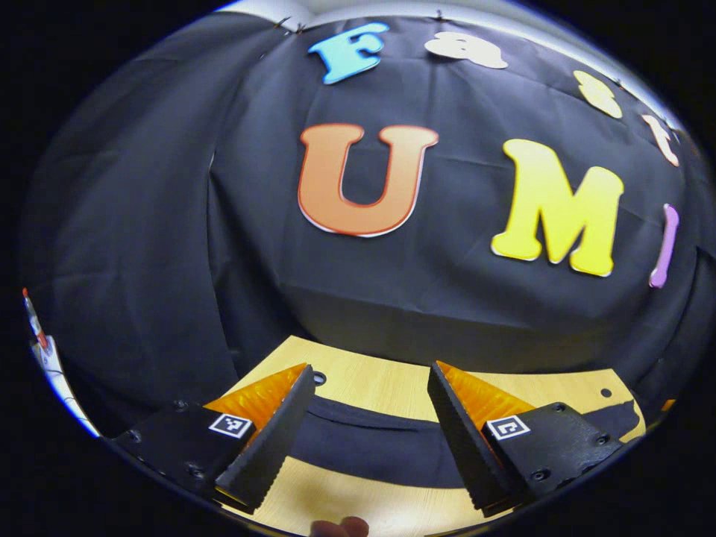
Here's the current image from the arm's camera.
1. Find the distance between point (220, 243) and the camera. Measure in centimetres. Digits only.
61
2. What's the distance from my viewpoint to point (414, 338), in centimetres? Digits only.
52
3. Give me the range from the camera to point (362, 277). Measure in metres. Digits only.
0.52
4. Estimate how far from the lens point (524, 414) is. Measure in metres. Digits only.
0.06
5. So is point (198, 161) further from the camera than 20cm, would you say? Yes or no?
Yes.
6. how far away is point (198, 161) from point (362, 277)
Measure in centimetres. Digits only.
60
